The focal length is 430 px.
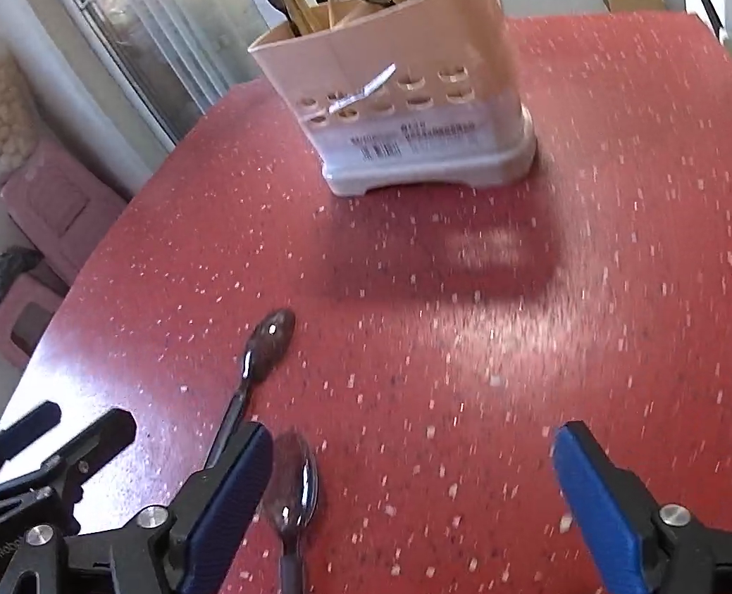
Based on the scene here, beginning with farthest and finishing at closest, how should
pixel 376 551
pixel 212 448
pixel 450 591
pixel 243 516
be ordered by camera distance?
1. pixel 212 448
2. pixel 376 551
3. pixel 450 591
4. pixel 243 516

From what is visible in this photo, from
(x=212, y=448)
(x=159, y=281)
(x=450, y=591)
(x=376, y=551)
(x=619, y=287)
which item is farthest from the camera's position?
(x=159, y=281)

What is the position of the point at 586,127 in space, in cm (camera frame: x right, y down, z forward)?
(15.5, -12.5, 26.6)

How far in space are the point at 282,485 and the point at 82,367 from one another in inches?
11.63

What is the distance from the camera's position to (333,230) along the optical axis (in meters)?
0.301

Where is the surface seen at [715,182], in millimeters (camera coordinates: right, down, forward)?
(207, -73, 192)

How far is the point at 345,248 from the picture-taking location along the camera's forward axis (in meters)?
0.284

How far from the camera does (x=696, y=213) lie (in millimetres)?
187

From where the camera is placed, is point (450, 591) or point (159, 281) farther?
point (159, 281)

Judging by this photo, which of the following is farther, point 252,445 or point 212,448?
point 212,448

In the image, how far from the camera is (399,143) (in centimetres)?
26.3

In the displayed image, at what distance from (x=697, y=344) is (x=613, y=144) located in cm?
15.8

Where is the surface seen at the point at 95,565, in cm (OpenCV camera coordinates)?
(-5.5, 5.0, 6.0)

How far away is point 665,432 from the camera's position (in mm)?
137

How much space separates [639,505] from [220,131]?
0.633m

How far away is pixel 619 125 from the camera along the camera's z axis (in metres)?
0.253

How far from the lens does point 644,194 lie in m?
0.210

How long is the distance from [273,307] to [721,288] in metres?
0.261

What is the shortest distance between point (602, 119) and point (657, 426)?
0.228 m

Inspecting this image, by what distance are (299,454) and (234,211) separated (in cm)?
26.0

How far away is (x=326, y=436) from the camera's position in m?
0.204

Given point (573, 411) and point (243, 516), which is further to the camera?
point (573, 411)

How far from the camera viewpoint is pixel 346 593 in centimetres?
15.2
